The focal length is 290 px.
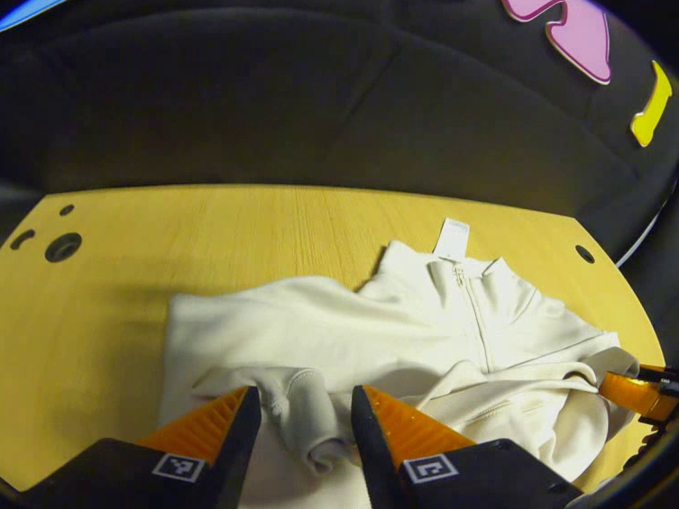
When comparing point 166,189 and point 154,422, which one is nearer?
point 154,422

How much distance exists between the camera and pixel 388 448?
7.9 cm

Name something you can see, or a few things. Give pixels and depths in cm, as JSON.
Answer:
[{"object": "sleeve cuff", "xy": [307, 410], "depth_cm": 13.8}]

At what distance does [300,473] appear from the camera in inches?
4.95

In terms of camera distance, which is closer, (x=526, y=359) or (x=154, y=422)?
(x=154, y=422)

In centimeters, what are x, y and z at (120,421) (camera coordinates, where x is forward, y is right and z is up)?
(12.9, -15.5, -13.9)

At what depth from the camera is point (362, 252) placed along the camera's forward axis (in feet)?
1.009

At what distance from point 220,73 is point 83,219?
10.63 inches

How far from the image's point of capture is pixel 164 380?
6.30 inches

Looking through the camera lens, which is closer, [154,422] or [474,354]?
[154,422]

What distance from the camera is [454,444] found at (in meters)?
0.076

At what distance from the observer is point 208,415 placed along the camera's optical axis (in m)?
0.092

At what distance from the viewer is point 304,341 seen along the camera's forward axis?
0.212m

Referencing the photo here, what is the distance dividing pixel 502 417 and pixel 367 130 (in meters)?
0.334

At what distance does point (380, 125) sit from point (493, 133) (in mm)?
154

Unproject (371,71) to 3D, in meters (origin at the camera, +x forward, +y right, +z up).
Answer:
(0.233, 0.038, 0.207)

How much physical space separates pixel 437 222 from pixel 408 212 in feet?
0.141

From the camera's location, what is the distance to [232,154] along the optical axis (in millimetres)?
304
